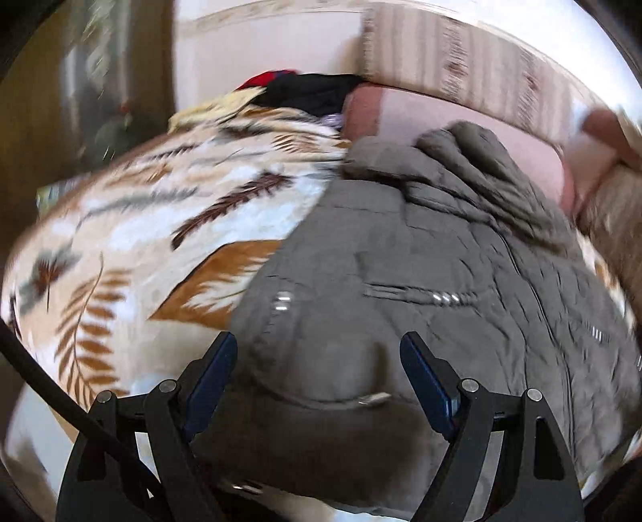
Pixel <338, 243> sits 21 cm from the camera.
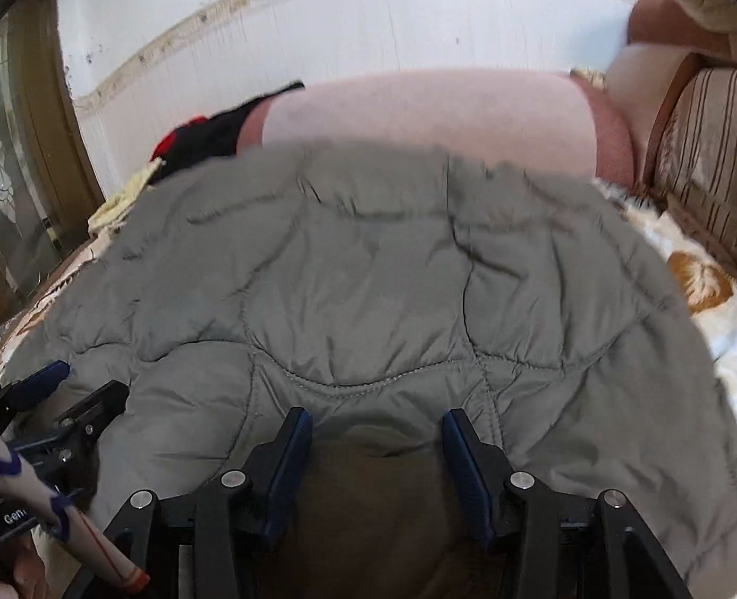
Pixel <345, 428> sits 11 cm from the camera.
